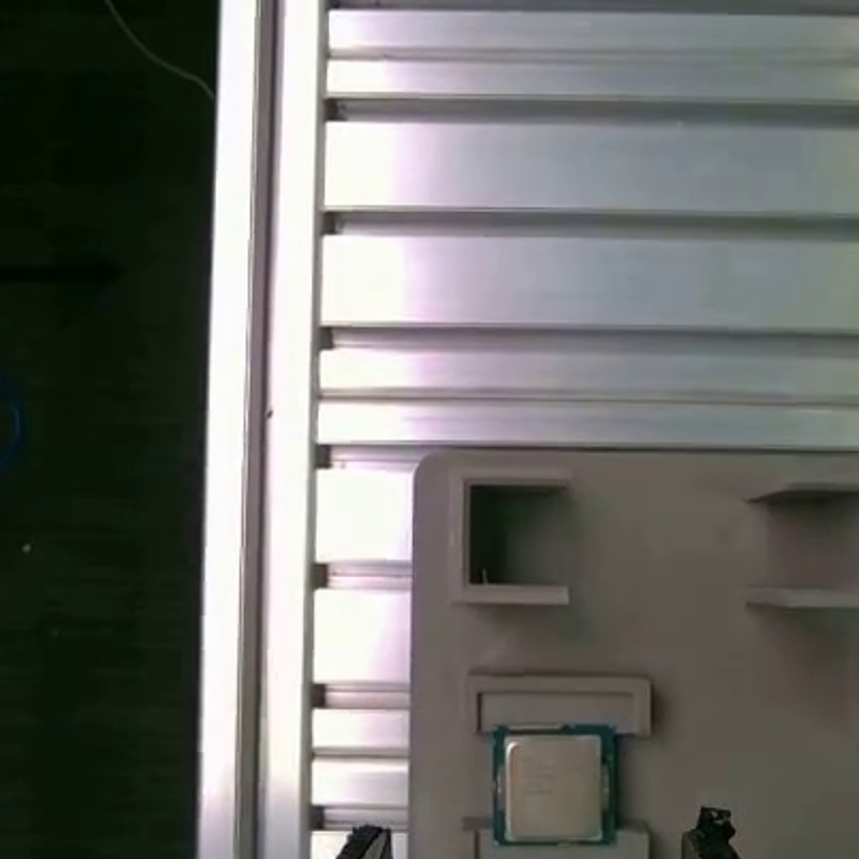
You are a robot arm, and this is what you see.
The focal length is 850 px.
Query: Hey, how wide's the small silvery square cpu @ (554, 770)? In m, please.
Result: approx. 0.037 m
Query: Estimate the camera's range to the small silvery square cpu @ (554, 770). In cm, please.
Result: approx. 25.9 cm
